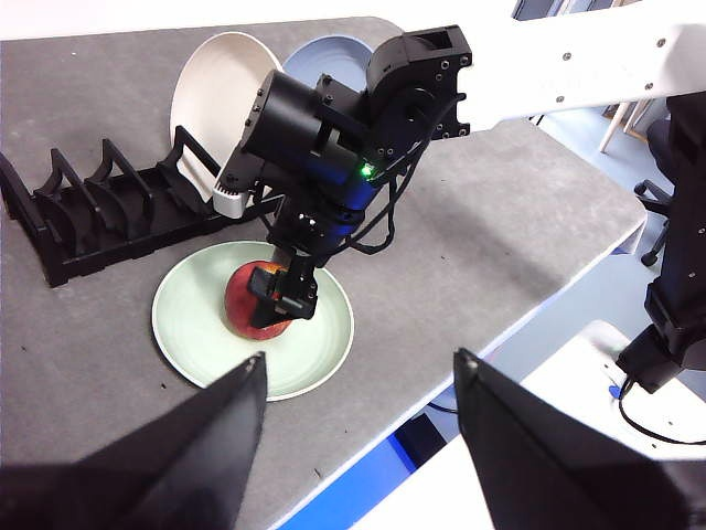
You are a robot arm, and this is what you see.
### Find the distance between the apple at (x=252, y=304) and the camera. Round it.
47 centimeters

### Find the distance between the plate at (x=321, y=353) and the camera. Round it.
52 centimeters

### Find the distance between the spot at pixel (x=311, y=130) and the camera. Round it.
34 centimeters

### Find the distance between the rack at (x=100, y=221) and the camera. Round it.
51 centimeters

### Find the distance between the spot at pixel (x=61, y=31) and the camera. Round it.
79 centimeters

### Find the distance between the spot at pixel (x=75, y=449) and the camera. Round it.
40 centimeters

